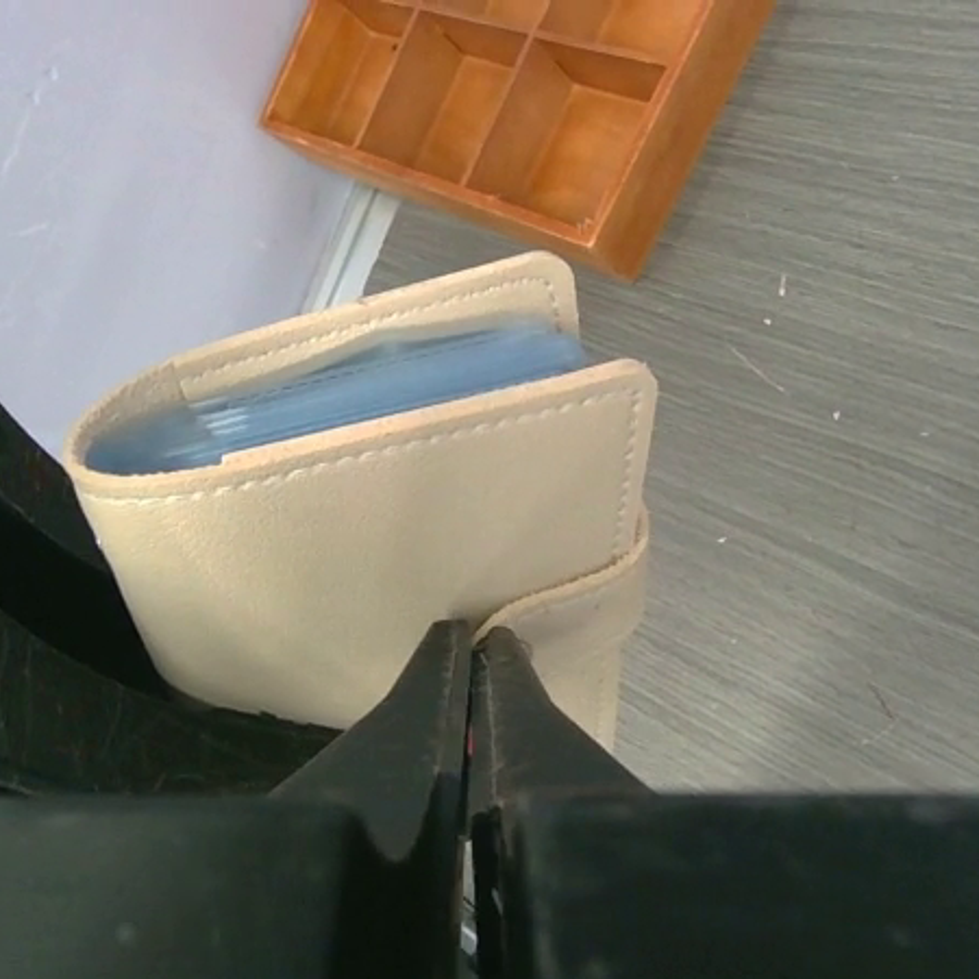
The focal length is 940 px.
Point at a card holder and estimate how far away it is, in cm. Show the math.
Location: (360, 531)
Edge pixels: (65, 465), (643, 502)
Apparent size = sqrt((643 - 65)^2 + (502 - 465)^2) = 579 px
True size ≈ 7.6 cm
Depth = focal length * true size / apparent size = 940 * 7.6 / 579 = 12.3 cm
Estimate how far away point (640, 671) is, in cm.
43.8
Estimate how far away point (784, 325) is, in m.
0.423
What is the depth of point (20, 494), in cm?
13.6
